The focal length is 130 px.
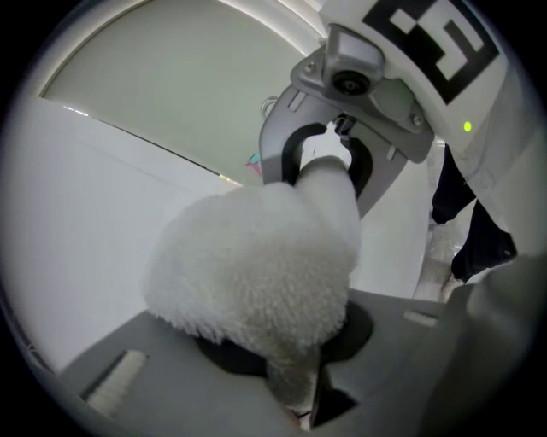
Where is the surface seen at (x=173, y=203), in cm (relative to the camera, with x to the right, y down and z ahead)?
(-32.2, -4.2, 34.6)

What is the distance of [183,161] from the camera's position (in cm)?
34.1

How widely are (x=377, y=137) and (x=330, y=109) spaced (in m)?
0.036

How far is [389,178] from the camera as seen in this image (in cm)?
7.5

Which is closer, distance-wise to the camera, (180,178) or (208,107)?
(180,178)

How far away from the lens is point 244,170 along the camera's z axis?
0.606 meters

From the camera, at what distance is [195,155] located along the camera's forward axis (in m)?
0.478

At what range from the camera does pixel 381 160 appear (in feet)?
0.234

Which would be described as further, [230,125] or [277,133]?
[230,125]

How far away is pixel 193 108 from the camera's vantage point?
16.71 inches

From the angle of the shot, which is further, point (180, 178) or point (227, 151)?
point (227, 151)

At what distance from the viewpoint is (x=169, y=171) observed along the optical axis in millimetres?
324

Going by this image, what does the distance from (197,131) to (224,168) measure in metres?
0.215

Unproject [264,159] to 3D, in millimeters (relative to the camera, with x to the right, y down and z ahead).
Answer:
(-8, -44, 94)

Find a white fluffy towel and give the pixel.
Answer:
(255, 274)

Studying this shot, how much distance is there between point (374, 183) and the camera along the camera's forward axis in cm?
8.2

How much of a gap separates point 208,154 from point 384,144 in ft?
2.041
